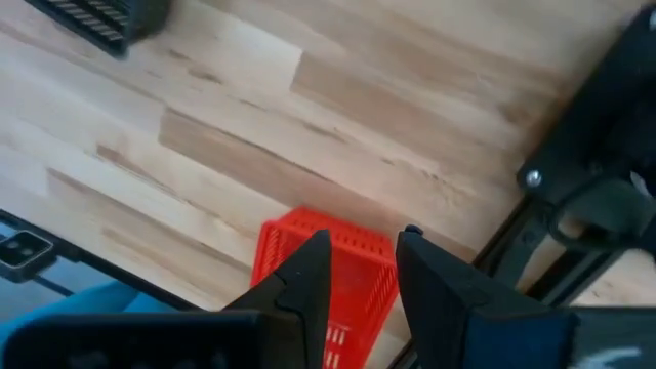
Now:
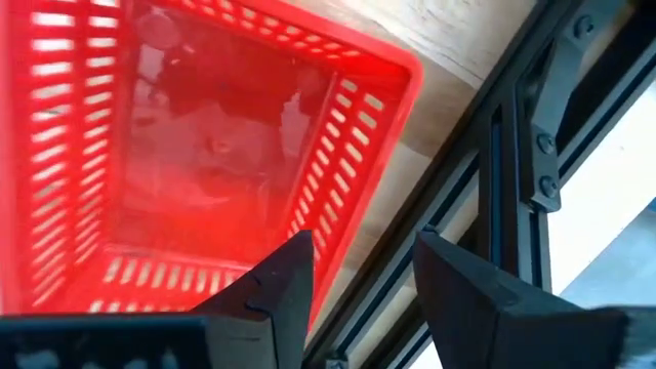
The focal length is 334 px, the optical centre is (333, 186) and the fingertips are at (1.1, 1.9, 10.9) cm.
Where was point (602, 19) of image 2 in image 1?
[541, 234]
